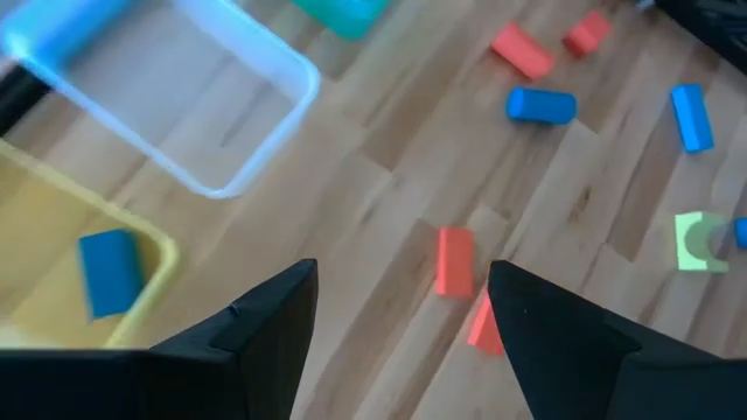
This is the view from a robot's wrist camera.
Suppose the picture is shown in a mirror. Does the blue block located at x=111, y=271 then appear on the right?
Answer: yes
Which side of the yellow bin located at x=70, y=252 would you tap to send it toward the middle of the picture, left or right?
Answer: left
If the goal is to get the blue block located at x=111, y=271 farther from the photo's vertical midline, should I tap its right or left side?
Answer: right
